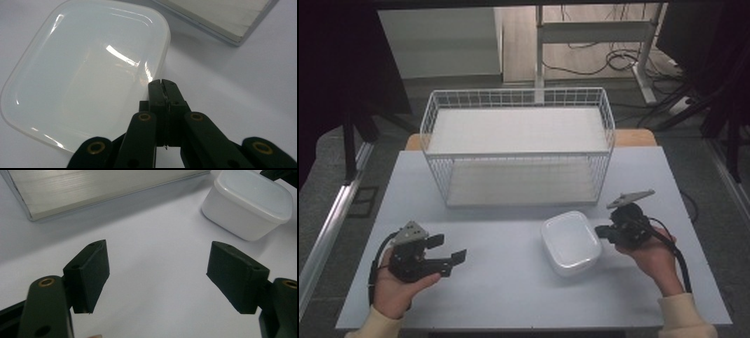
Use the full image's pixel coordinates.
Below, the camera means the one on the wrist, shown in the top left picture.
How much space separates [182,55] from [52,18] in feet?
0.52

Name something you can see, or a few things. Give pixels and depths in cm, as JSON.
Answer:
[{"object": "light board", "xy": [227, 17], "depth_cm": 17.8}]

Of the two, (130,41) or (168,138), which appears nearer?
(168,138)

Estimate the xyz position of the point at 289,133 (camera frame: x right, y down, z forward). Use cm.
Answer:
(13.6, 4.8, 14.6)

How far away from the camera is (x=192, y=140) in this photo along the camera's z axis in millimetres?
61

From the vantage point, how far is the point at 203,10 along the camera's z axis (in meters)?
0.18

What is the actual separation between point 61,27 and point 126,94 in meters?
0.11

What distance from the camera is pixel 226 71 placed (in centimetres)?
17.2

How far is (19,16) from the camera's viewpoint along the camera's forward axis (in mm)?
238

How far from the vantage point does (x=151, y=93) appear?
9.2cm

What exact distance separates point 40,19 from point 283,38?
1.089 ft

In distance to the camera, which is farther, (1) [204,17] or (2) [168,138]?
(1) [204,17]

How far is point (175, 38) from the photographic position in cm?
19.4

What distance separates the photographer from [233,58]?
17.6 centimetres

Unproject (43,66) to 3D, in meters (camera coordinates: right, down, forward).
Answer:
(-0.116, -0.019, 0.167)

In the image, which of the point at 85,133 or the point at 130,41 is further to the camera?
the point at 130,41

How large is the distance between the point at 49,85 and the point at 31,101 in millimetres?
23

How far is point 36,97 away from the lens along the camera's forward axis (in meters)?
0.16
